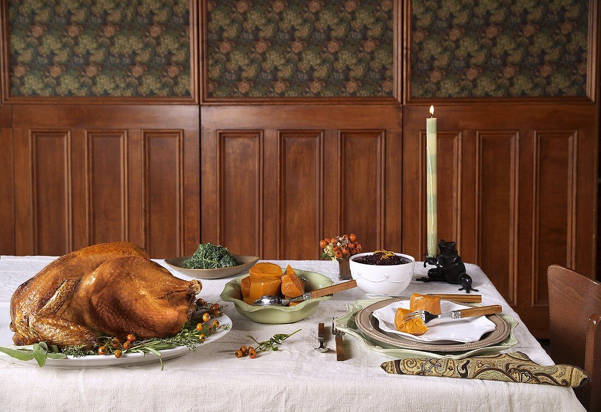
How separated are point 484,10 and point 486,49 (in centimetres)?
22

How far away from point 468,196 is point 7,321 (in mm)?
2588

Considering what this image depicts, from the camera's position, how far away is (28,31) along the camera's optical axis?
305 centimetres

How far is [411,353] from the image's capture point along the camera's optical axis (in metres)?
0.86

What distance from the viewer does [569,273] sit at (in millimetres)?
1260

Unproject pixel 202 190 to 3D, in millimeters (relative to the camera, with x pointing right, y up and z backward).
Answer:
(-578, 89, -3100)

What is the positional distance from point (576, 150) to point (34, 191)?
3177 mm

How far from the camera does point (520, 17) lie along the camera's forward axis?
9.81 ft

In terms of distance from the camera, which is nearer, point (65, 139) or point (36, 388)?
point (36, 388)

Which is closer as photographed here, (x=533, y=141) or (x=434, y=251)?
(x=434, y=251)

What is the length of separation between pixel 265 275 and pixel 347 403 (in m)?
0.42

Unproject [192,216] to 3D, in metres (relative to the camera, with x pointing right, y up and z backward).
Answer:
(-0.64, -0.06, -3.11)

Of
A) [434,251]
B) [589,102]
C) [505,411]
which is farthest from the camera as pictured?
[589,102]

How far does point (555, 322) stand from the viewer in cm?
130

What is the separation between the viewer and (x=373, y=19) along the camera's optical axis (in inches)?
118

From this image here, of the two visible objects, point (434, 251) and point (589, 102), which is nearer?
point (434, 251)

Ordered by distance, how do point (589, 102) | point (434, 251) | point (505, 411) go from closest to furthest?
point (505, 411)
point (434, 251)
point (589, 102)

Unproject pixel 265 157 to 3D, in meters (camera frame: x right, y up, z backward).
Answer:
(-0.20, 0.29, -3.08)

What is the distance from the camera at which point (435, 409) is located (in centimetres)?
78

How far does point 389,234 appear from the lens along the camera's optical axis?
3.08 meters

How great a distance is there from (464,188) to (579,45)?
1.04m

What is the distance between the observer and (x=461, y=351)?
880 millimetres

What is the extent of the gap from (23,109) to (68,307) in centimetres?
264
